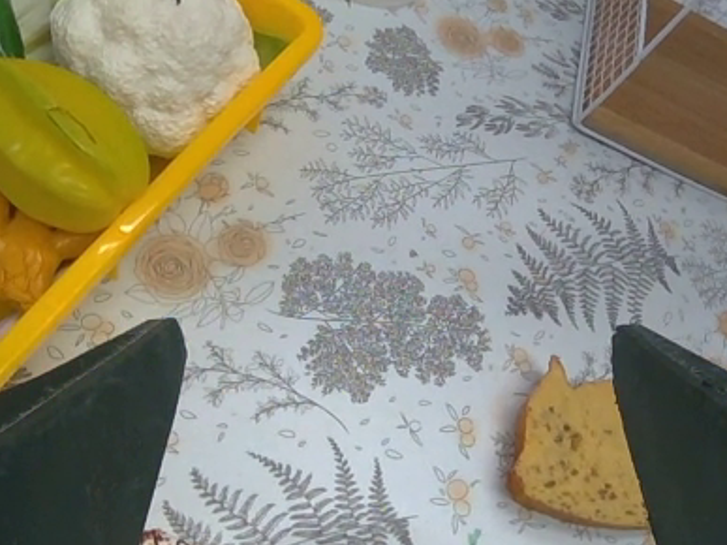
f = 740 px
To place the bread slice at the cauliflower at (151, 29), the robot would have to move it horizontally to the left in the image.
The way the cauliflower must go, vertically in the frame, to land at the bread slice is down.
